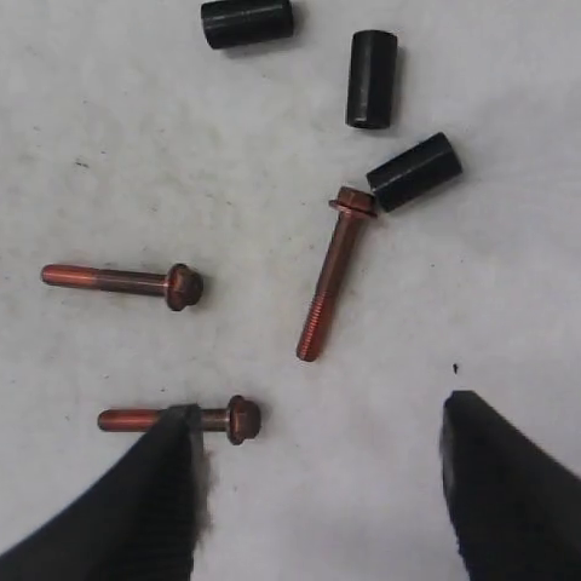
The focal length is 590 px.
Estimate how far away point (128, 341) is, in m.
0.265
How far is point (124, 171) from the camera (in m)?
0.259
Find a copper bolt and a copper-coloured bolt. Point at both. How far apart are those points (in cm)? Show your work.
Copper bolt: pixel (354, 205), depth ≈ 23.1 cm
Copper-coloured bolt: pixel (237, 420), depth ≈ 24.5 cm
Gap across the image ≈ 9.9 cm
Depth gap = 24.5 − 23.1 = 1.4 cm
Total distance = √(gap across the image² + depth gap²) = √(9.9² + 1.4²) = 10.0 cm
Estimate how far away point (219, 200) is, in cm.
25.3
